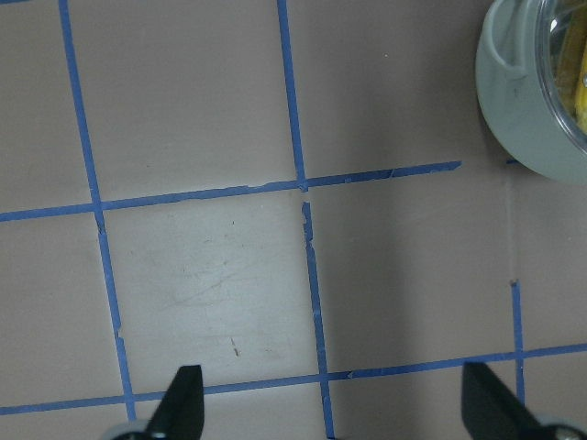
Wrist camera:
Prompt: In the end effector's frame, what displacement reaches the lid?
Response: Right 25.3cm, up 22.0cm, forward 29.5cm.

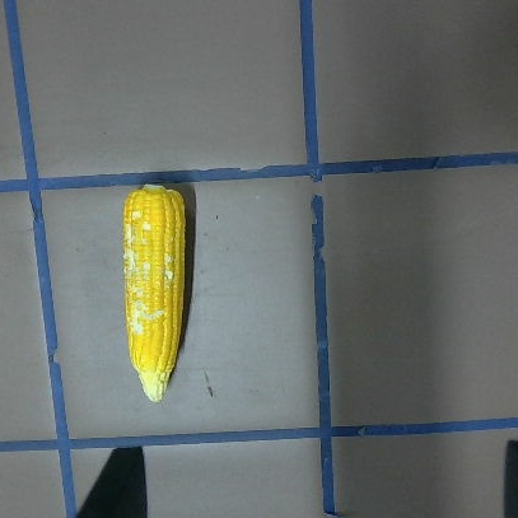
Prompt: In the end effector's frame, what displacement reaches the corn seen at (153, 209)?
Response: Left 10.9cm, up 5.2cm, forward 30.6cm.

